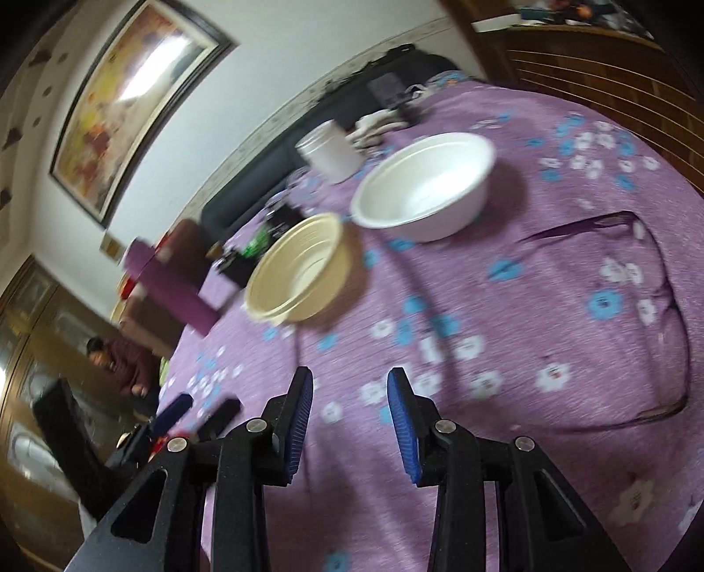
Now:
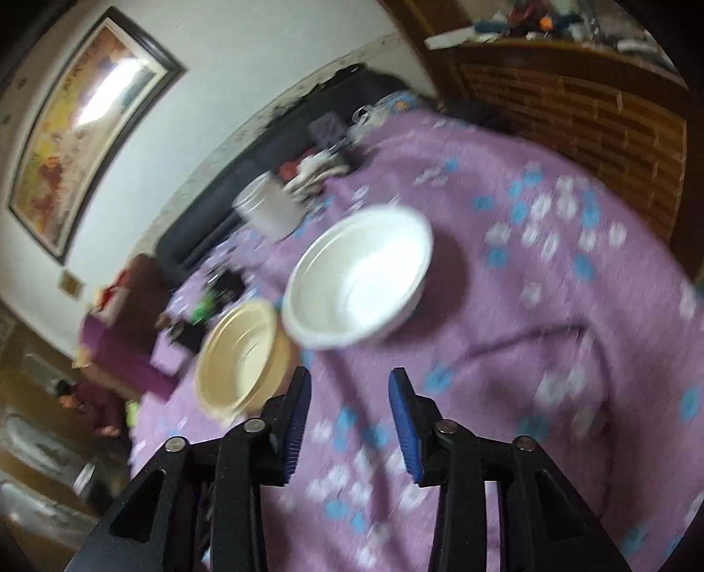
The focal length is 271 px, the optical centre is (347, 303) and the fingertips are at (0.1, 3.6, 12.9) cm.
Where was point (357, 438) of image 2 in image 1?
[423, 329]
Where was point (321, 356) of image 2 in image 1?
[386, 256]
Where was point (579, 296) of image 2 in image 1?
[625, 203]
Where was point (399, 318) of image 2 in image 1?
[464, 219]
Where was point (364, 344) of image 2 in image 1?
[430, 244]
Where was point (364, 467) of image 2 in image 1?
[431, 355]
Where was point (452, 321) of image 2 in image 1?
[514, 221]
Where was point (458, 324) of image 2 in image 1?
[520, 223]
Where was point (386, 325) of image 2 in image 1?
[453, 215]
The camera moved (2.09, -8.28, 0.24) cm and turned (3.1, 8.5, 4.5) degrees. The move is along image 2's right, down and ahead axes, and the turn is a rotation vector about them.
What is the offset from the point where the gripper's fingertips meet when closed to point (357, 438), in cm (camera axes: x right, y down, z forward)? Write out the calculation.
Same point in image 1: (423, 329)
Lens distortion: too large to triangulate
Estimated depth: about 19.5 cm
Right of the camera: about 0.8 cm
Down from the camera: about 10.7 cm
Offset = (right, down, depth) - fingertips = (0.8, 10.7, 19.5) - (0.1, 3.6, 12.9) = (0.7, 7.1, 6.6) cm
Between the fingers? no
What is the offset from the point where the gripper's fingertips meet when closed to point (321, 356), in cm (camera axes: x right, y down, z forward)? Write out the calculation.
Same point in image 1: (386, 256)
Lens distortion: small
Without the rotation = (386, 256) rotated by (-3.1, -8.5, -4.5) degrees = (342, 270)
Parallax in y = 270 - 356 = -86 px
Pixels from centre = 270 - 303 = -33 px
Depth = (focal length * move down - pixels from centre * move ahead) / parallax = (271 * (-8.28) - (-33) * 0.24) / (-86) = (-2243.88 - (-7.92)) / (-86) = -2235.96 / (-86) = 26.0 cm
Right of the camera = (x - centre x) * depth / focal length = (321 - 347) * 26.0 / 271 = -2.5 cm
Down from the camera = (y - centre y) * depth / focal length = (356 - 303) * 26.0 / 271 = 5.1 cm
Offset = (right, down, depth) - fingertips = (-2.5, 5.1, 26.0) - (0.1, 3.6, 12.9) = (-2.6, 1.5, 13.1) cm
Between the fingers? no
